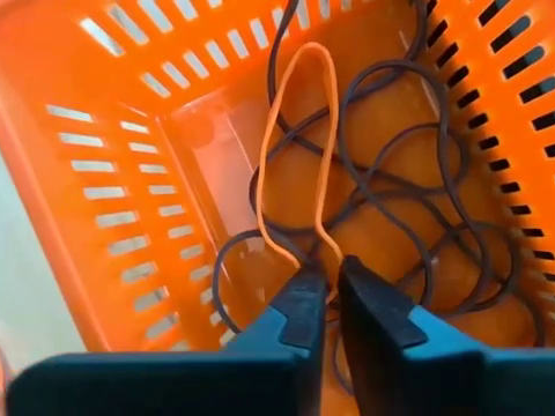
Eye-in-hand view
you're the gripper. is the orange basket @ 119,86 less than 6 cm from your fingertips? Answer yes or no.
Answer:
No
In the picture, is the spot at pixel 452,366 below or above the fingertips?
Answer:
Below
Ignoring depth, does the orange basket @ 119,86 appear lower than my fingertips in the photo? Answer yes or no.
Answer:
No
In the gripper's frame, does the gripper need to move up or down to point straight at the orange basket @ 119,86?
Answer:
Up
